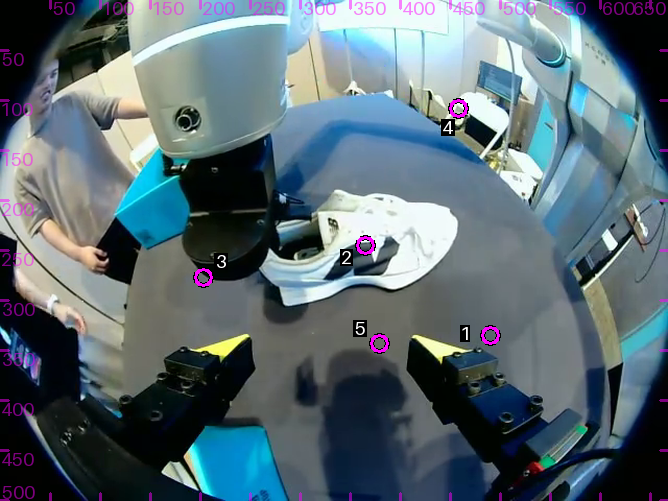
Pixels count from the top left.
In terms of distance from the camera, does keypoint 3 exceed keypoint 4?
No
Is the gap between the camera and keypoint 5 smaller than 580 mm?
Yes
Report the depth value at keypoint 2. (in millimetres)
259
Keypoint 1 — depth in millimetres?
243
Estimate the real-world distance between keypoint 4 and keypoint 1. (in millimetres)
1496
